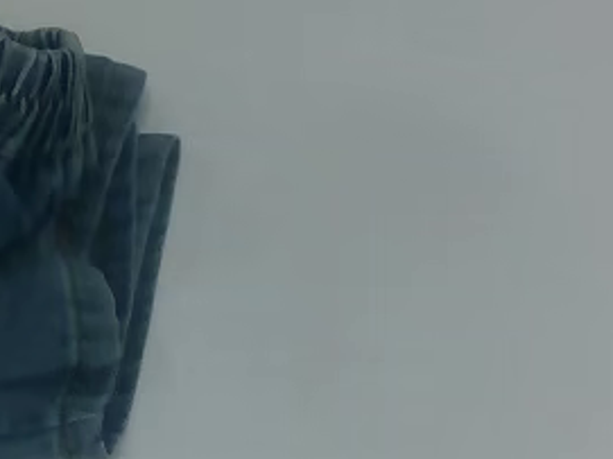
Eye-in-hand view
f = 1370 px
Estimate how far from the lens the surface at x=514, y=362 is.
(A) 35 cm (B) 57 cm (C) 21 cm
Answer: B
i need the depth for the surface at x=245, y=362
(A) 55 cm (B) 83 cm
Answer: A
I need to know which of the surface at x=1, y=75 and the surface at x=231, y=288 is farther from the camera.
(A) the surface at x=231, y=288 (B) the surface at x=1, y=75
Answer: A
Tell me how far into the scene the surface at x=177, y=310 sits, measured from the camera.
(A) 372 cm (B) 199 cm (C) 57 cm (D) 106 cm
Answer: C
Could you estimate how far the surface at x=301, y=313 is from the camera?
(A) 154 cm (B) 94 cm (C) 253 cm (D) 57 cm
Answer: D
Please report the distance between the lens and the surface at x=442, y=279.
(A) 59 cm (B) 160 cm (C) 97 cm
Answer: A
